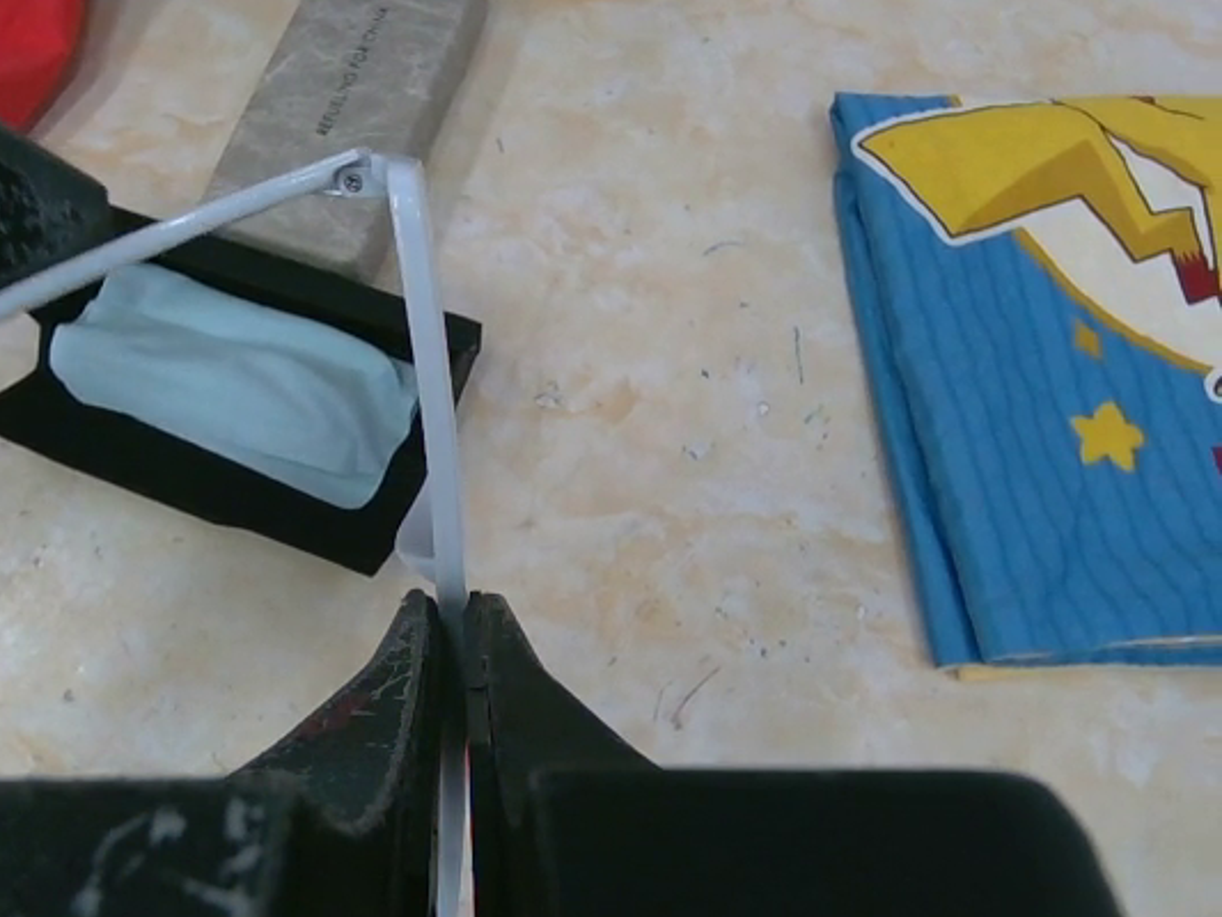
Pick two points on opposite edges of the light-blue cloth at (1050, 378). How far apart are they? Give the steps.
Actual span ≈ 12.4 cm
Endpoints: (870, 381), (1205, 377)
Span in pixels = √((1205 - 870)² + (381 - 377)²) = 335 px
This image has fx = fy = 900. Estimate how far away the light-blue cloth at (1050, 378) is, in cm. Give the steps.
Depth = focal length × actual span / span in pixels = 900 × 12.4 / 335 = 33.3 cm
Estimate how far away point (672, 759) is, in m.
0.307
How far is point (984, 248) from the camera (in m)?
0.350
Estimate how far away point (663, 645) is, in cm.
31.9
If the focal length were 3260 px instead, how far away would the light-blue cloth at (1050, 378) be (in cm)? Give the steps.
Depth = focal length × actual span / span in pixels = 3260 × 12.4 / 335 = 120.7 cm
